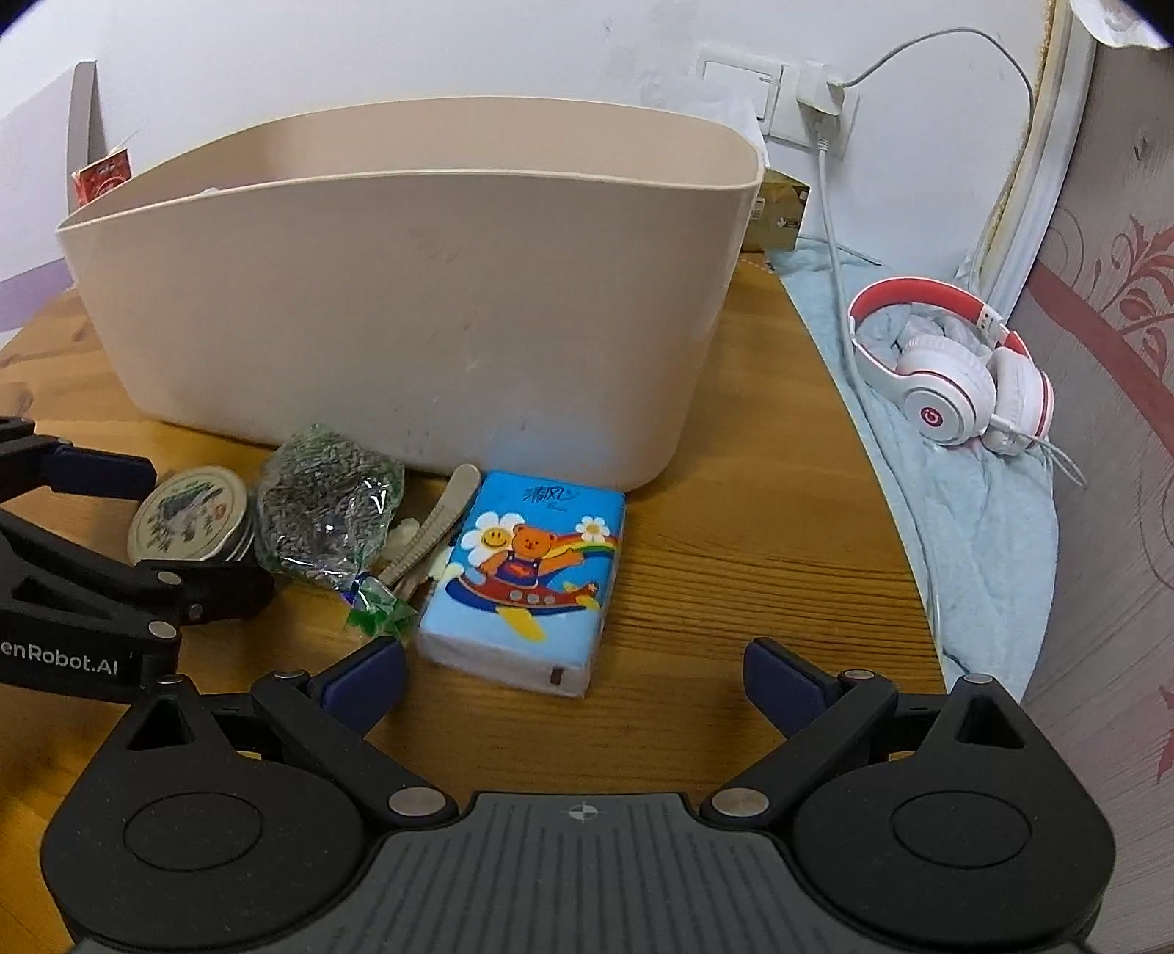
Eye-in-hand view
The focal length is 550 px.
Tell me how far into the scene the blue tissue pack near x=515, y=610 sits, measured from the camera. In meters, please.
0.149 metres
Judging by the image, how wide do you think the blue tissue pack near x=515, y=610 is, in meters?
0.048 metres
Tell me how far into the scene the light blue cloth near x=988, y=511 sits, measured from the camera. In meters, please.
0.354 metres
